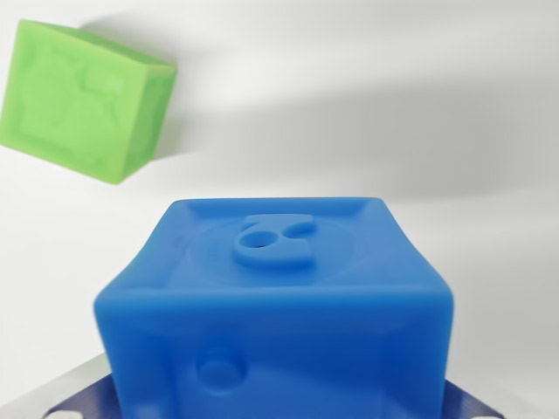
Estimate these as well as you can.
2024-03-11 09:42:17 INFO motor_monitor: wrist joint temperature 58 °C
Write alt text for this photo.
A blue toy block sits close to the camera on a white surface, with a green block behind it to the left.

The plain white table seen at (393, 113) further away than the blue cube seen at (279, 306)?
yes

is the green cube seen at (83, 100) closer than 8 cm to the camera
no

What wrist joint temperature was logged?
The logged wrist joint temperature was 58 °C.

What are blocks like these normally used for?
They are normally used as toys for stacking and play.

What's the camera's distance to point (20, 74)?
Point (20, 74) lies at roughly 18.4 cm from the camera.

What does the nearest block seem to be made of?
Soft rubber or plastic

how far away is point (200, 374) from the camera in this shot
The depth of point (200, 374) is 7.3 cm.

